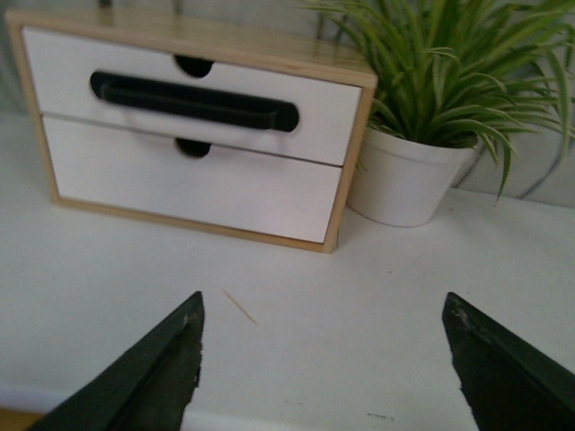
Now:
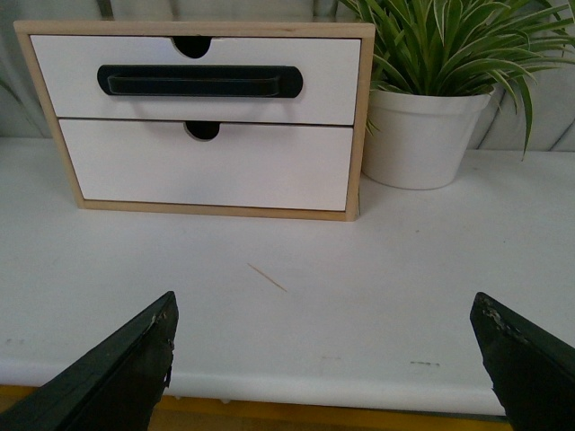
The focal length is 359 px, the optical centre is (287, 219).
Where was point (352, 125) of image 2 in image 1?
[342, 165]
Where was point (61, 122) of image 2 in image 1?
[44, 118]
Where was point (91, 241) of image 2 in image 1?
[62, 244]
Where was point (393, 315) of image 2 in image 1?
[357, 361]
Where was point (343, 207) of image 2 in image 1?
[322, 240]
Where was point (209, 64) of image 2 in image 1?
[208, 86]
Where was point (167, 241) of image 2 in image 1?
[142, 253]
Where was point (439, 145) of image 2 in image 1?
[421, 189]
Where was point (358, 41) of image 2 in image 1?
[358, 89]
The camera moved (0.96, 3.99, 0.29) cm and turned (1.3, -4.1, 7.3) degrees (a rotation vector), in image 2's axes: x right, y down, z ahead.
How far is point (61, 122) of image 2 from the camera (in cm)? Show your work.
Match in image 1: (44, 118)
Lens distortion: small
Corrected for the turn = (44, 118) rotated by (-1.3, 4.1, -7.3) degrees = (71, 159)
Shift in y = 159 - 122 = 37 px
Pixels from centre = 159 - 219 = -60 px
Depth = (focal length · move down - pixels from centre · move ahead) / shift = (359 · 3.99 - (-60) · 0.29) / 37 = (1432.41 - (-17.4)) / 37 = 1449.81 / 37 = 39.2 cm
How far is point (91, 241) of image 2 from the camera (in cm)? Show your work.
Match in image 1: (62, 244)
Lens distortion: small
Corrected for the turn = (62, 244) rotated by (-1.3, 4.1, -7.3) degrees = (101, 277)
Shift in y = 277 - 241 = 36 px
Pixels from centre = 277 - 219 = 58 px
Depth = (focal length · move down - pixels from centre · move ahead) / shift = (359 · 3.99 - 58 · 0.29) / 36 = (1432.41 - 16.82) / 36 = 1415.59 / 36 = 39.3 cm
